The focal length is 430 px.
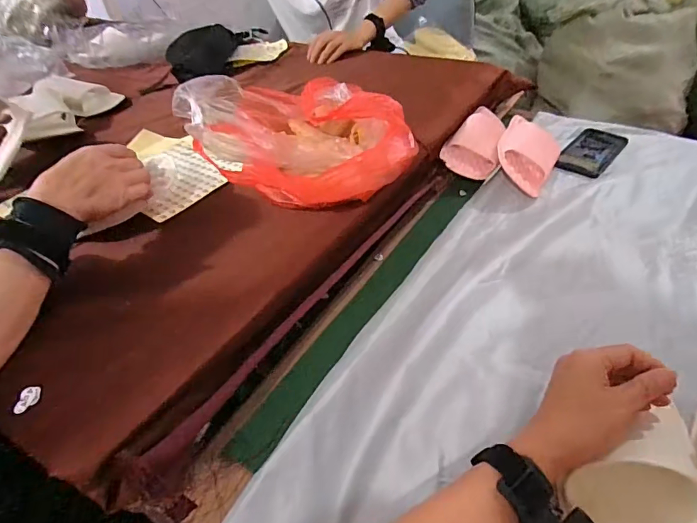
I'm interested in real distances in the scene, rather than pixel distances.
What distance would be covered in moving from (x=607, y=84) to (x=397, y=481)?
1669 millimetres

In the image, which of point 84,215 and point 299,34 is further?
point 299,34

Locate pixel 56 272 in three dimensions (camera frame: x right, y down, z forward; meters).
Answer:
(-0.304, 0.011, 0.449)

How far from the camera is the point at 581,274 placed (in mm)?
579

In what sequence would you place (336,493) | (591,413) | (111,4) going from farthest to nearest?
(111,4) > (336,493) > (591,413)

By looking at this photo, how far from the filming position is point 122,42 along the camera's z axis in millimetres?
1011

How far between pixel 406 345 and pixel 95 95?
2.646 feet

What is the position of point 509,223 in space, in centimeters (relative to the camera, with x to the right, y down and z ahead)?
(24.6, -5.8, 66.1)

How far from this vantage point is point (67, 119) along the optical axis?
794 millimetres

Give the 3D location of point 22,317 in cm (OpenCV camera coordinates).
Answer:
(-32.0, 5.5, 42.4)

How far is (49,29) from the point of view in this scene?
1168mm

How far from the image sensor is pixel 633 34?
161.6cm

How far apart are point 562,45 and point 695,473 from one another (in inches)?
73.21

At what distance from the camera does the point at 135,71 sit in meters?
0.999

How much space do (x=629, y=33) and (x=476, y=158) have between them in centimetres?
138.3

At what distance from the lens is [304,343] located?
0.524 meters

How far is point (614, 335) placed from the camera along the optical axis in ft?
1.677

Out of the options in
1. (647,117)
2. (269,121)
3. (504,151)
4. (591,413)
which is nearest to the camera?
(591,413)

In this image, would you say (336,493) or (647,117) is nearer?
(336,493)

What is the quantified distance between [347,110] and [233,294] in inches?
8.83

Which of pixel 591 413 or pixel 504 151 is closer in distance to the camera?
pixel 591 413

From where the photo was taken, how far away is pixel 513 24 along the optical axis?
2.033 m

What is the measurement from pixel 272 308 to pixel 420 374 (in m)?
0.175
